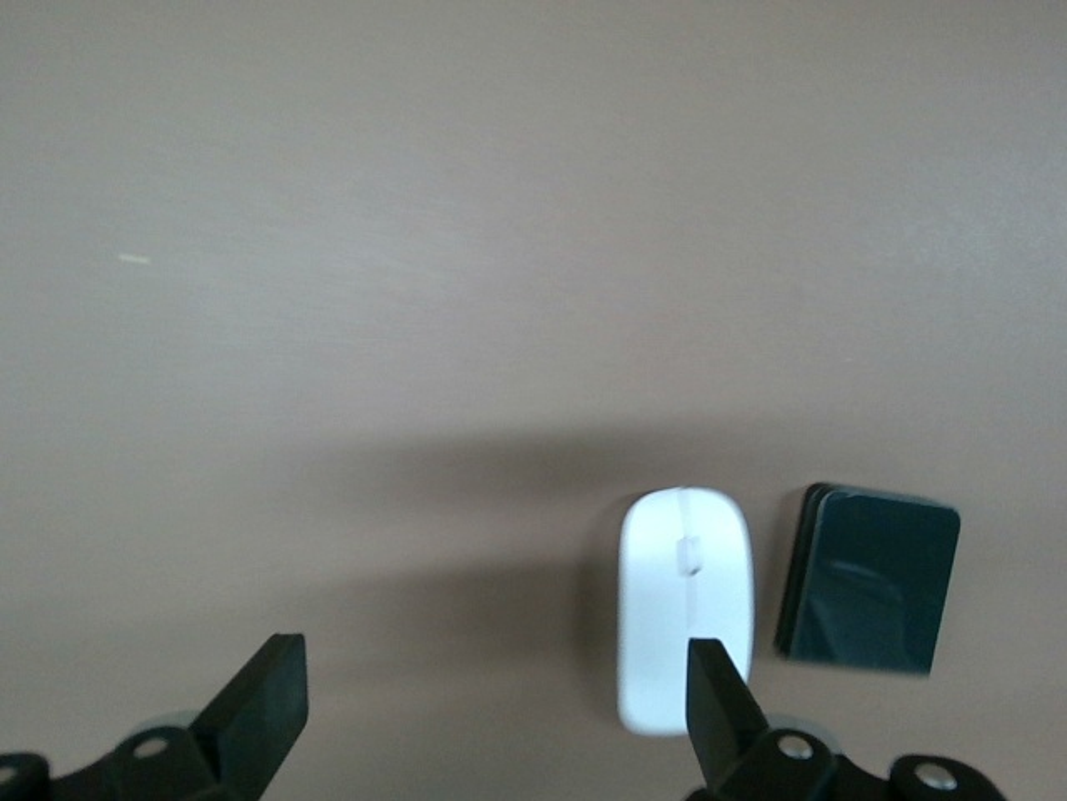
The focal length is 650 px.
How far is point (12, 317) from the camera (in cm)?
26.1
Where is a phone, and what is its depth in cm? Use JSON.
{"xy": [871, 578], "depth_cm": 29.6}
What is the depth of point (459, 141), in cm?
27.7
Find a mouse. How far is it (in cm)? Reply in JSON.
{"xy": [687, 604], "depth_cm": 28.6}
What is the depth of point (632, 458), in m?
0.30
